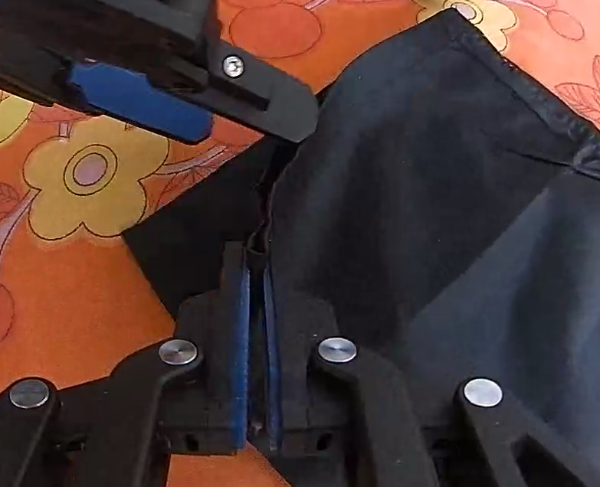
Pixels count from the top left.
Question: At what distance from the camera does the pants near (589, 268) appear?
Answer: 6.4 in.

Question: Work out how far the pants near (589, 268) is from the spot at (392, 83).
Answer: 4.8 in.

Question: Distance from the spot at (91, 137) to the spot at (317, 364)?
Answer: 6.7 in.

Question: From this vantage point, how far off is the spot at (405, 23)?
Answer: 9.4 in.

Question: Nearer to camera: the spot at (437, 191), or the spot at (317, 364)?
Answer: The spot at (317, 364).

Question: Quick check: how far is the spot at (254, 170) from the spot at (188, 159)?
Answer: 1.2 in.

